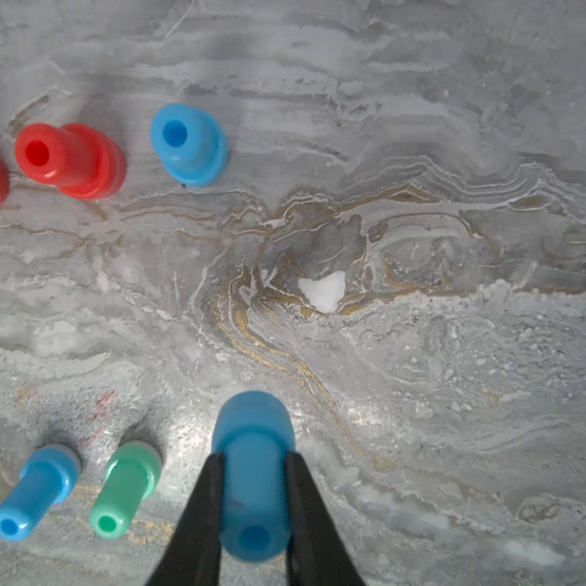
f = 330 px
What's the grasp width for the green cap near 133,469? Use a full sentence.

From the image, the width of the green cap near 133,469 is estimated at 0.02 meters.

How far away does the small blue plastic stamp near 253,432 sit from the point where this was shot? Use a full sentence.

The small blue plastic stamp near 253,432 is at a depth of 0.09 meters.

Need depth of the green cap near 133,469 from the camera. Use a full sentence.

Looking through the camera, the green cap near 133,469 is about 0.15 meters away.

